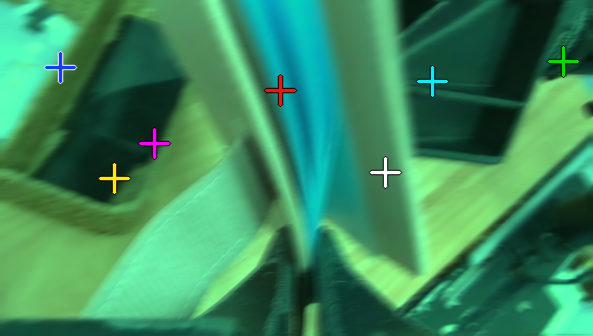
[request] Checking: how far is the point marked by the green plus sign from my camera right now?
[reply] Roughly 20 cm
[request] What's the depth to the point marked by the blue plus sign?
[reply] Roughly 30 cm
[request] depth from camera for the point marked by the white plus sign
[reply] Roughly 11 cm
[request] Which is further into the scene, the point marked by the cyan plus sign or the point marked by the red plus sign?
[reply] The point marked by the cyan plus sign
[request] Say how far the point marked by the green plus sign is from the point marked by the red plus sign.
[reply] Roughly 17 cm
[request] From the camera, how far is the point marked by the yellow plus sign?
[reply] Roughly 34 cm
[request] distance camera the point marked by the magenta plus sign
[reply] Roughly 36 cm
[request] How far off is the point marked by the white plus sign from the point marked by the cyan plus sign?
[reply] Roughly 5 cm
